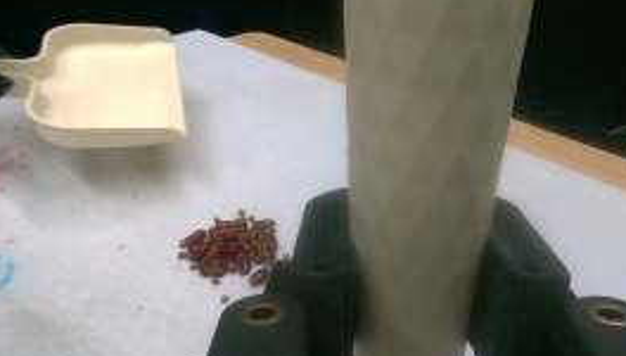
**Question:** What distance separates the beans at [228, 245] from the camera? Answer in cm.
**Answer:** 34.5

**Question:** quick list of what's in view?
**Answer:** dustpan, pile of beans, pale faceted cylinder, black gripper fingers, white-covered table

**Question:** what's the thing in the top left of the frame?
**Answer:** a cream-colored dustpan

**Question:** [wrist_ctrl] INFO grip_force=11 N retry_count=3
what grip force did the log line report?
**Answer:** The log line reports a grip force of 11 N.

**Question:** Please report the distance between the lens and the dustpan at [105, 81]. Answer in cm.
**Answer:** 46.2

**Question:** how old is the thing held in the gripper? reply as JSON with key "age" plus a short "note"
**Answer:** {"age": null, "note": "can't tell age from a photo"}

